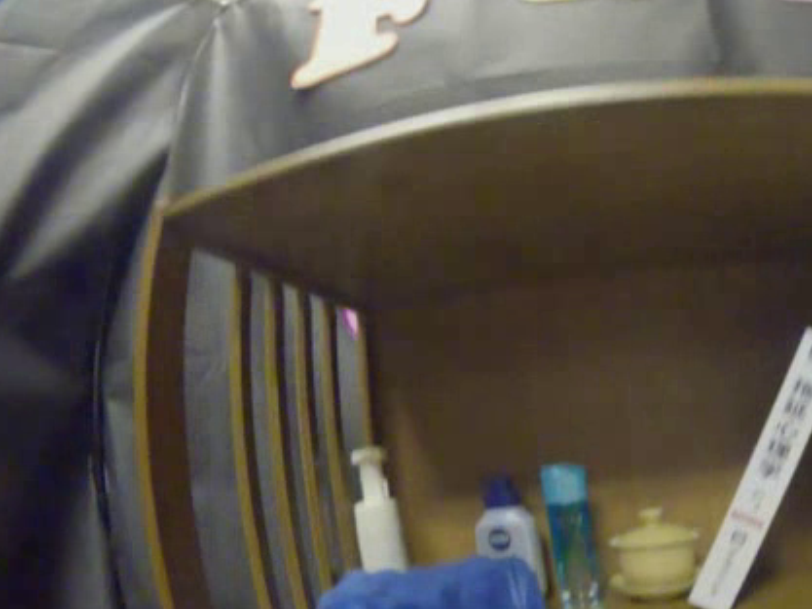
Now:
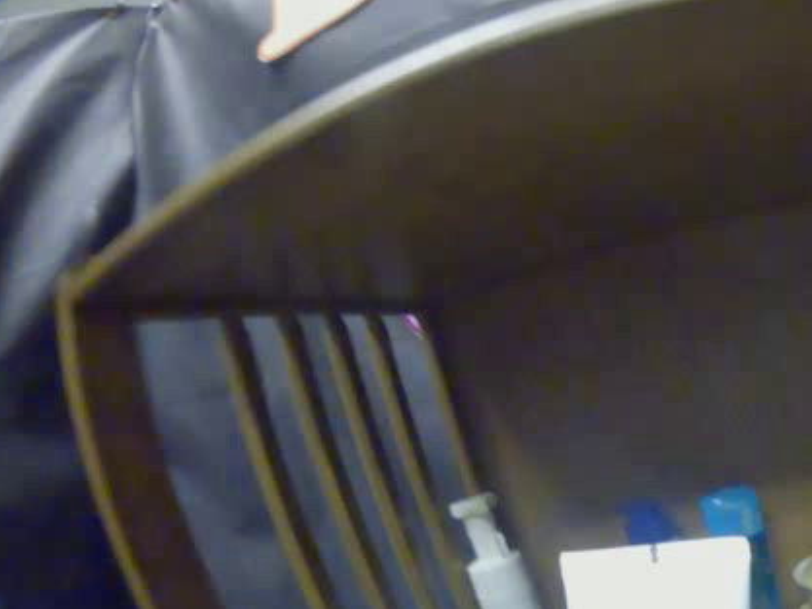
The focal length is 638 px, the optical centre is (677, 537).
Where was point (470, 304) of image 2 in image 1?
[397, 313]
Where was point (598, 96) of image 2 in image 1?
[511, 166]
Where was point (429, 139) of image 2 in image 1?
[409, 177]
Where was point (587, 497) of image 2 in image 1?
[457, 477]
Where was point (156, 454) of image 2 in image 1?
[182, 338]
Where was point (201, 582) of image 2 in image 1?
[182, 426]
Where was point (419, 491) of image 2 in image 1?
[332, 440]
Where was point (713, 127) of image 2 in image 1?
[584, 195]
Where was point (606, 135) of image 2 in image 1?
[514, 193]
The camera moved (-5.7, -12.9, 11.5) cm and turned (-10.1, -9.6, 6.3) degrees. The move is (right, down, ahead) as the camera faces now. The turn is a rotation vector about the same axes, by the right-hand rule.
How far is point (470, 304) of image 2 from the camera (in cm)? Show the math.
In image 1: (397, 313)
Lens distortion: too large to triangulate
Estimated depth ≈ 47.8 cm
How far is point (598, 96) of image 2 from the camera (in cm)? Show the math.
In image 1: (511, 166)
Lens distortion: too large to triangulate
Estimated depth ≈ 18.8 cm
